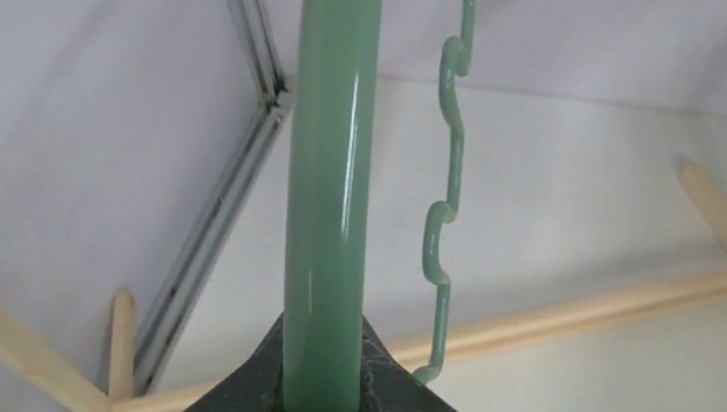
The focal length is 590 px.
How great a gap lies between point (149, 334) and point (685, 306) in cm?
51.8

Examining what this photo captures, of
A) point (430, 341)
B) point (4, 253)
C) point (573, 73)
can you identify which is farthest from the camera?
point (573, 73)

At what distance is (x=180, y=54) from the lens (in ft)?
2.048

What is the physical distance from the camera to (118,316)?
0.574 meters

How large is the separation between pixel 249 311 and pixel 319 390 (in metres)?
0.522

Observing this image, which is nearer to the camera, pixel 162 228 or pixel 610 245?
pixel 610 245

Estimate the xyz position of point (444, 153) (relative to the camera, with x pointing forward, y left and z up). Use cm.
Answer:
(68.7, -9.1, 5.9)

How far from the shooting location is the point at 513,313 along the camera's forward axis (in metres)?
0.557

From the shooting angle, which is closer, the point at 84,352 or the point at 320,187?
the point at 320,187

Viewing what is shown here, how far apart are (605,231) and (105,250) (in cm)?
49.4

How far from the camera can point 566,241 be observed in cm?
60.1

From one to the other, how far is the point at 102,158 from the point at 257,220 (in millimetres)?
184

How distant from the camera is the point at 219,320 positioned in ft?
1.913

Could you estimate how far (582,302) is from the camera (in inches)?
20.86

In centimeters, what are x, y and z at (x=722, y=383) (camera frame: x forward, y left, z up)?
(50.1, -30.2, -15.0)

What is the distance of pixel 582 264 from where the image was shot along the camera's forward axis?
1.914ft

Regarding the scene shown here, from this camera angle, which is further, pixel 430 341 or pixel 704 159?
pixel 704 159

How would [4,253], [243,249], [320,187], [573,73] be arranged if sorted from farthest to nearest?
[573,73]
[243,249]
[4,253]
[320,187]

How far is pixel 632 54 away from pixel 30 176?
599 millimetres

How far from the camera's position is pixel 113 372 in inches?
20.99

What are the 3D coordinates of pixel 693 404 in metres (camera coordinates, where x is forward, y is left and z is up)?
(0.493, -0.274, -0.166)

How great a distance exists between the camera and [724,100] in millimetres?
669

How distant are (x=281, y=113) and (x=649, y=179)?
44.4 cm
